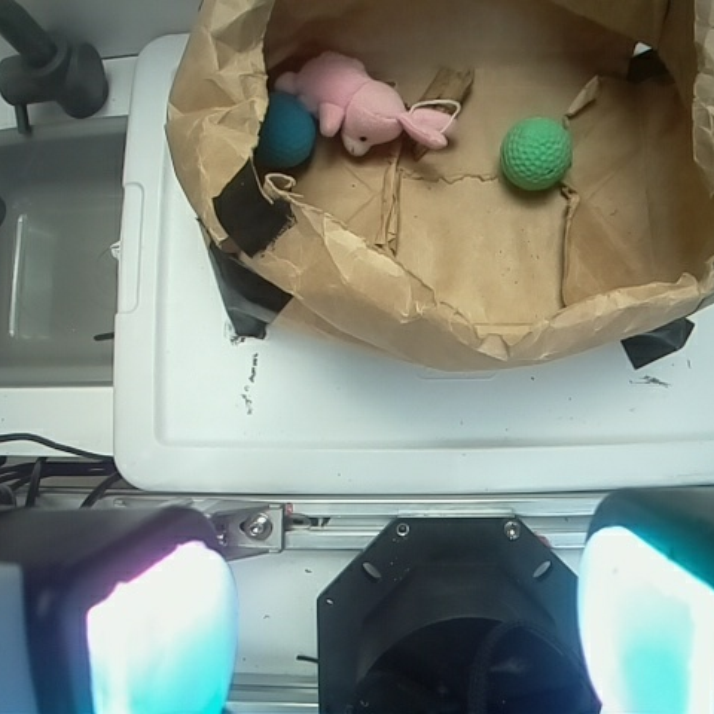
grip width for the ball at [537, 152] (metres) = 0.039
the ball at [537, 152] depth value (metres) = 0.262
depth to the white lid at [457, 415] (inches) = 11.4
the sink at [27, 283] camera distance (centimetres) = 33.7
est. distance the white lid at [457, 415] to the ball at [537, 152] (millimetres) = 153
